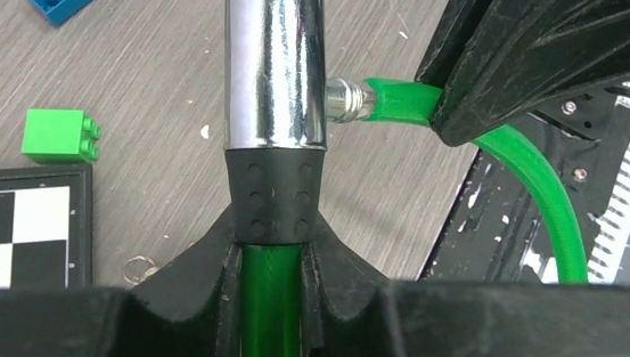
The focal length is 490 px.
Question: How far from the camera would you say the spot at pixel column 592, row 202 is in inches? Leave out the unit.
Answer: 15.7

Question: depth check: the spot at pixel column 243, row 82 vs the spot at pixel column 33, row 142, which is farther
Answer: spot at pixel column 33, row 142

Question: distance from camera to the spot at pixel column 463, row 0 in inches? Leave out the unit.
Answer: 4.9

